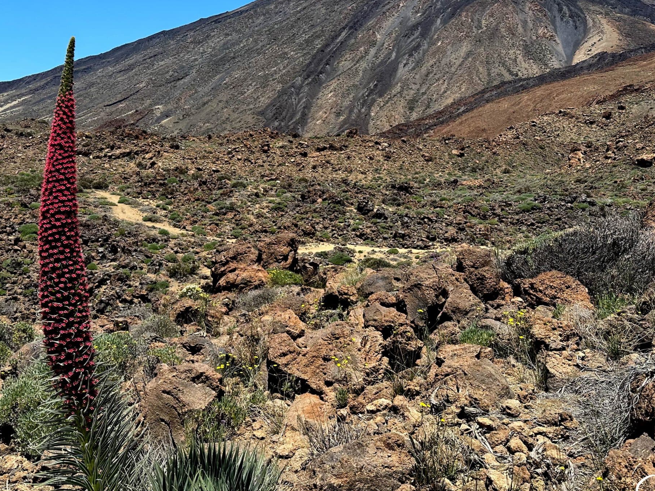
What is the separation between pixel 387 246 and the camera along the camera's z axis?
14.5 m

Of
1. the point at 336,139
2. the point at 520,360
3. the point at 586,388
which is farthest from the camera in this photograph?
the point at 336,139

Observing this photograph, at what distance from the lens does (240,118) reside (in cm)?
5685

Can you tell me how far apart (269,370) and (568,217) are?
13.8 meters

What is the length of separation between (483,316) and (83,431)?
15.3 ft

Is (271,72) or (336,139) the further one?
(271,72)

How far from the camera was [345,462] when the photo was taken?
317cm

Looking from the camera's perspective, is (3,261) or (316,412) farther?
(3,261)

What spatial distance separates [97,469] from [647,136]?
89.3 ft

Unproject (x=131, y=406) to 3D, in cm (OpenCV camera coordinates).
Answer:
(-111, 91, 273)

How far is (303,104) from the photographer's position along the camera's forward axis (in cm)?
5624

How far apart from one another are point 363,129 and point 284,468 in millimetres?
48643

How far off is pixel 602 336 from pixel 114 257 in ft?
36.4

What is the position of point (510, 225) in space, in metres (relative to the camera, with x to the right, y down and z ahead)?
(5.80, -0.68, 16.01)

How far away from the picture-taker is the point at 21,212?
1452cm

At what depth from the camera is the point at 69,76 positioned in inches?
85.3

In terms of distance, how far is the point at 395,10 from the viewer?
2689 inches

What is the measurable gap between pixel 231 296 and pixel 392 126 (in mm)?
43554

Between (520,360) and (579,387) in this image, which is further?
(520,360)

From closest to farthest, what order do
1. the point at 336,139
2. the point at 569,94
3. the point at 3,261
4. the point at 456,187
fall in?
the point at 3,261, the point at 456,187, the point at 336,139, the point at 569,94

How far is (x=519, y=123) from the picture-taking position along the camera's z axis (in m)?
30.6

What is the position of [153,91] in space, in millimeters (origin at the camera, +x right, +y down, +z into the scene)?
(-27650, -24428, 74328)

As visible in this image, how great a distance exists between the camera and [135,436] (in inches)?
109
